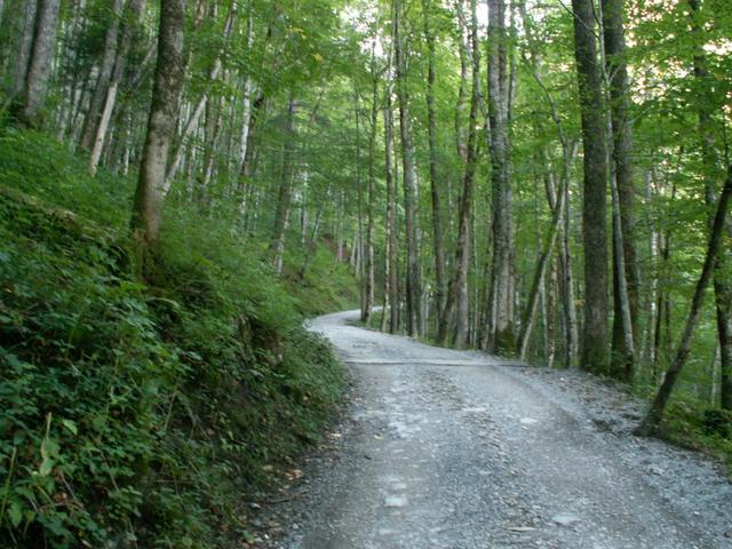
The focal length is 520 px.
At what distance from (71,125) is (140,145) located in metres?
4.27

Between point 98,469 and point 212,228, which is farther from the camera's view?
point 212,228

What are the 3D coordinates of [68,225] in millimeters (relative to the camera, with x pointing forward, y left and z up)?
(4625, 2625, 428)

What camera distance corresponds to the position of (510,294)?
48.6ft

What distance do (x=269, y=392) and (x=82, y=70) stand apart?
464 inches

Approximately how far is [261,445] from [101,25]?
10.9 metres

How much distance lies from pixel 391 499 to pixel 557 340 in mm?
32067

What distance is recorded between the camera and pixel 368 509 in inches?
185

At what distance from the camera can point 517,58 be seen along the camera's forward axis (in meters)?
16.1

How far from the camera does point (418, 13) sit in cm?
1942

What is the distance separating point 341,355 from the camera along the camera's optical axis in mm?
11562

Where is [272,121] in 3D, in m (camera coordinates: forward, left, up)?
(20.81, 3.70, 6.05)

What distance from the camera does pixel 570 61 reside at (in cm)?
1666

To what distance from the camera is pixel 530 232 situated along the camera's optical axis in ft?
74.5

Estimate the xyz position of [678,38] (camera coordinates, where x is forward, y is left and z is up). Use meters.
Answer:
(7.55, -4.50, 3.40)

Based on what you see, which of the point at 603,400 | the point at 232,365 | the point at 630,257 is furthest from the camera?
the point at 630,257

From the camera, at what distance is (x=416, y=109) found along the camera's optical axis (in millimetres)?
20531

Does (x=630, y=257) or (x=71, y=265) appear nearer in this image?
(x=71, y=265)

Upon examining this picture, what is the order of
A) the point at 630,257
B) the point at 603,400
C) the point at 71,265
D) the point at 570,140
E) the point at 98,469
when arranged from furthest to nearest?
1. the point at 570,140
2. the point at 630,257
3. the point at 603,400
4. the point at 71,265
5. the point at 98,469

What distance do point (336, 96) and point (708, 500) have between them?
22763 mm

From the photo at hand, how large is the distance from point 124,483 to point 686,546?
4146mm

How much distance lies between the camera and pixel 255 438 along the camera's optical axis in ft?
17.5

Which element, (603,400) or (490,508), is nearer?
(490,508)
